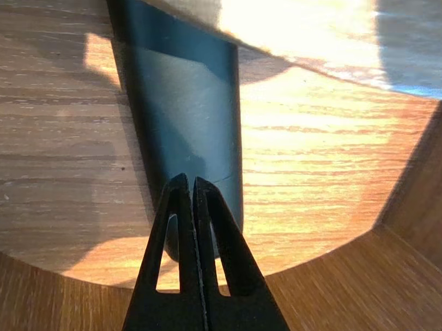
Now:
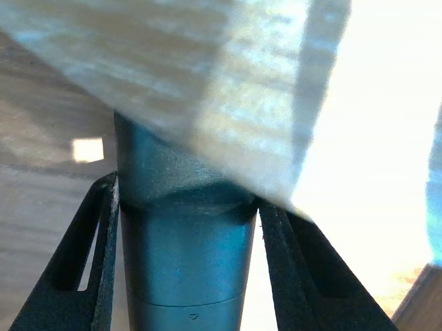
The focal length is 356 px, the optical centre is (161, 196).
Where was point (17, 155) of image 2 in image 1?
[31, 90]
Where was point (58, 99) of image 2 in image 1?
[59, 29]
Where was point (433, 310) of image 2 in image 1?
[426, 183]
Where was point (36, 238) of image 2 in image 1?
[62, 165]
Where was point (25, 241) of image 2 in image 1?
[52, 170]
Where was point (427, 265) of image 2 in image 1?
[420, 144]
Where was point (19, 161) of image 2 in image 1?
[34, 95]
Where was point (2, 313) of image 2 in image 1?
[43, 237]
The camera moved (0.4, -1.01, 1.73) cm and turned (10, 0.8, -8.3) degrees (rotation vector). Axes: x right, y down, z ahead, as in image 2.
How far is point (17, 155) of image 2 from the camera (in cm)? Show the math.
In image 1: (31, 90)
Lens distortion: small
Without the rotation = (31, 90) rotated by (-10, -0.8, 8.3) degrees = (42, 137)
Shift in x = 42 - 17 = 25 px
Pixels from centre = 42 - 161 = -119 px
Depth = (focal length · move right - pixels from centre · move ahead) / shift = (356 · 0.4 - (-119) · 1.73) / 25 = (142.4 - (-205.87)) / 25 = 348.27 / 25 = 13.9 cm
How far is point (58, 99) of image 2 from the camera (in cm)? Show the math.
In image 1: (59, 29)
Lens distortion: small
Without the rotation = (59, 29) rotated by (-10, -0.8, 8.3) degrees = (80, 87)
Shift in x = 80 - 58 = 22 px
Pixels from centre = 80 - 161 = -81 px
Depth = (focal length · move right - pixels from centre · move ahead) / shift = (356 · 0.4 - (-81) · 1.73) / 22 = (142.4 - (-140.13)) / 22 = 282.53 / 22 = 12.8 cm
